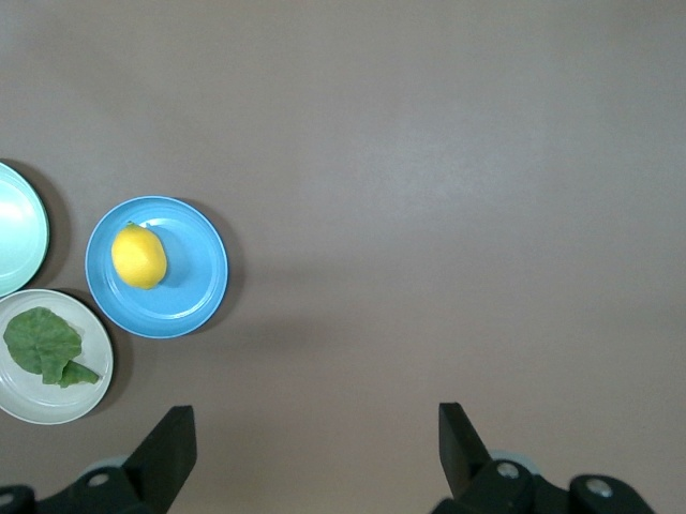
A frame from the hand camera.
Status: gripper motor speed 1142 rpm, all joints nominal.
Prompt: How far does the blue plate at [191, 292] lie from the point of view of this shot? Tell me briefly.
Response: Roughly 58.2 centimeters.

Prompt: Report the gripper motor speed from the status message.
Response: 1142 rpm

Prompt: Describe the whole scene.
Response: Three round plates are grouped on the left side of a plain greyish-beige surface, one holding a lemon, one holding a green leaf, and a mint one cut off by the left edge. The rest of the surface is bare. Two black gripper fingers reach in from the bottom.

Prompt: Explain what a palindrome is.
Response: A palindrome is a word or phrase that reads the same forwards and backwards, such as "level".

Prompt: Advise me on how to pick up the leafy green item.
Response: Pinch it lightly near its thicker stem end so the leaf doesn't tear or get crushed.

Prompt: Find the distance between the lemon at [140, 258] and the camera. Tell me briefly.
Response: Roughly 52.9 centimeters.

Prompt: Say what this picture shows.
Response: It shows a lemon on a blue plate, a green leaf on a white plate and part of a mint plate, with black gripper fingers at the bottom edge.

